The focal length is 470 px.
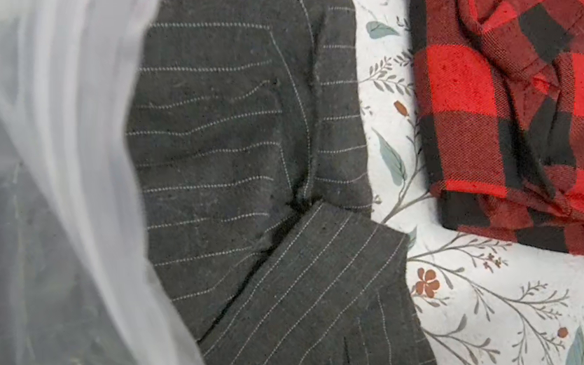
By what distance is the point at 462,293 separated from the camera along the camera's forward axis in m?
0.251

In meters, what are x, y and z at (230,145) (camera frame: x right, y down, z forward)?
(-0.027, -0.013, 0.202)

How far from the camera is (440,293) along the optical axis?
24.6cm

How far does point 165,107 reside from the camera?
19.3 centimetres

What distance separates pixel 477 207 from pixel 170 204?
0.170 meters

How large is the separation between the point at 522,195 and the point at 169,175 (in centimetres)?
19.9

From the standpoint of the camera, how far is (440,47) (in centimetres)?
29.2

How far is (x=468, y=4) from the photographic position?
30.2 centimetres

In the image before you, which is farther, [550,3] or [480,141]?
[550,3]

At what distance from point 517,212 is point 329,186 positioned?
0.130 meters

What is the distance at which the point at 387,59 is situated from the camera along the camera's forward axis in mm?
292

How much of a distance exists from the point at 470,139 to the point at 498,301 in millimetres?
86

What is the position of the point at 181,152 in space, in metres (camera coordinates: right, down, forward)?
(-0.046, -0.010, 0.194)

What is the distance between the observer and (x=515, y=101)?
0.955 ft

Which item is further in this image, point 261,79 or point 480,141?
point 480,141

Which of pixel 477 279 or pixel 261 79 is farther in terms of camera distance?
pixel 477 279

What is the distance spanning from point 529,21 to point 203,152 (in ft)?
0.761

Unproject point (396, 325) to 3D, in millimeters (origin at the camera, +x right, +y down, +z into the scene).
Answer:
(46, 60, 202)

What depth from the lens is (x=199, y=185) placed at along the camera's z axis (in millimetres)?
188

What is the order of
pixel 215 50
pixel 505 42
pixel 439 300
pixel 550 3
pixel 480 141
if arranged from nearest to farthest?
1. pixel 215 50
2. pixel 439 300
3. pixel 480 141
4. pixel 505 42
5. pixel 550 3

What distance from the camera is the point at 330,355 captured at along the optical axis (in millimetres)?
187

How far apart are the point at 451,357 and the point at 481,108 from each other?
0.437 ft

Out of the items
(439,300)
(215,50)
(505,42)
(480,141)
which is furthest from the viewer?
(505,42)
